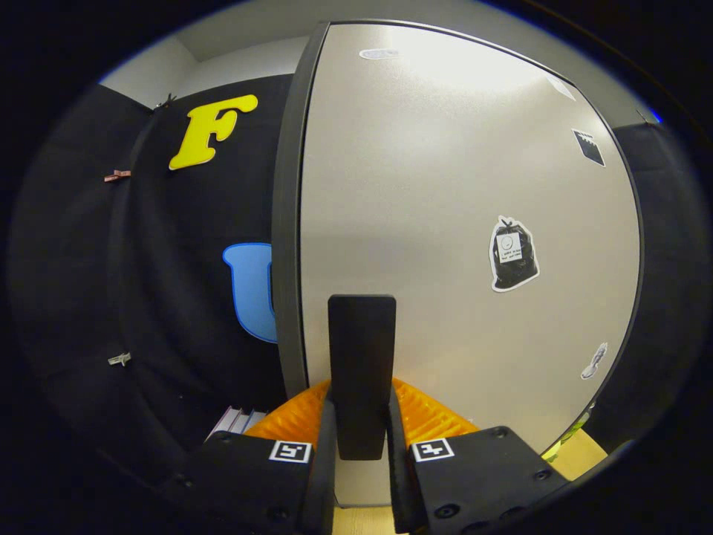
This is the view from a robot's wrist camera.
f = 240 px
Question: I'm trying to tell which is farther from the camera, point (172,188) or point (396,180). Reply in plain English.
Answer: Point (172,188) lies farther out.

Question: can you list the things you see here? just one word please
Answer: stickers

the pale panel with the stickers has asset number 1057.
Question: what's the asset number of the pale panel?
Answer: the pale panel's asset number is 1057.

Question: Looking at this photo, what's the depth of the pale cabinet door seen at (460,238)? No need to be exact. Reply in plain English.
Answer: About 133mm from the camera.

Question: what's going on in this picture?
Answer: a gripper with orange fingers is holding a black bar-shaped piece up against a big pale panel with stickers on it, with black cloth hanging around it.

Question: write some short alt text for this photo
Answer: fisheye view of a gripper in front of a pale panel dotted with stickers.

